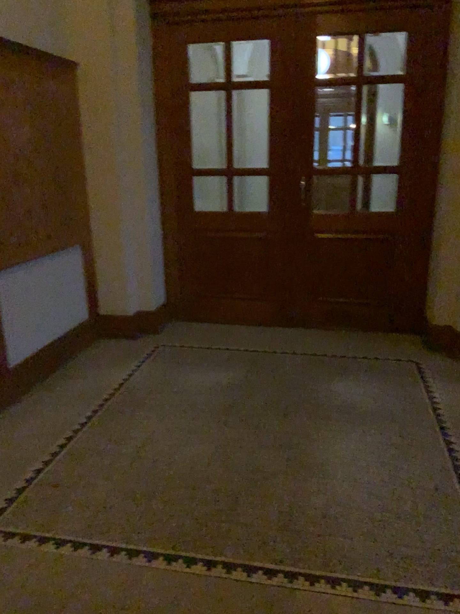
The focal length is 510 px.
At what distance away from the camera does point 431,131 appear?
4109 mm

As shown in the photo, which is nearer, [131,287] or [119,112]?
[119,112]

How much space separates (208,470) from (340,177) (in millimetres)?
2826

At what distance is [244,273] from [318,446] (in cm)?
226

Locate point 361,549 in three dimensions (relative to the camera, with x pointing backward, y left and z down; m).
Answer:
(-2.07, -0.54, 1.00)

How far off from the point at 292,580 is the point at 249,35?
397cm

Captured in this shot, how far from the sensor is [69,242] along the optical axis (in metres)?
3.97

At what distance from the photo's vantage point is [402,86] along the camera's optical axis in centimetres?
407

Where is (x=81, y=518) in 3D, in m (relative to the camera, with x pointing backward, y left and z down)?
(-2.27, 0.65, 0.96)

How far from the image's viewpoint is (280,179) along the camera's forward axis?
14.7ft

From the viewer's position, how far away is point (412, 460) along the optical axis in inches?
105

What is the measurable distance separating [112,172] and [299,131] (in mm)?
1601

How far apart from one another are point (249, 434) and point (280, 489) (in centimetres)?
53

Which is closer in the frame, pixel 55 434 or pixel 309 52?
pixel 55 434

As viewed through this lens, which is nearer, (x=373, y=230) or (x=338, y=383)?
(x=338, y=383)

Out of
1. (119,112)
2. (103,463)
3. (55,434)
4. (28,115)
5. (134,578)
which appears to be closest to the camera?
(134,578)

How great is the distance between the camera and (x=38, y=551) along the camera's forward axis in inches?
82.0

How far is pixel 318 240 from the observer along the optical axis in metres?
4.56

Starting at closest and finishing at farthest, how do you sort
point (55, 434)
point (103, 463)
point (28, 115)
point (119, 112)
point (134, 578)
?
point (134, 578), point (103, 463), point (55, 434), point (28, 115), point (119, 112)

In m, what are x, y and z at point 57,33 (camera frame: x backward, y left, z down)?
(-3.72, 1.24, -1.93)

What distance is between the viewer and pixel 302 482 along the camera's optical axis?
98.7 inches

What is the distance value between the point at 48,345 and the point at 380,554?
2.66 meters

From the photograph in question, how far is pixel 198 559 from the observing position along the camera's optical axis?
6.64ft
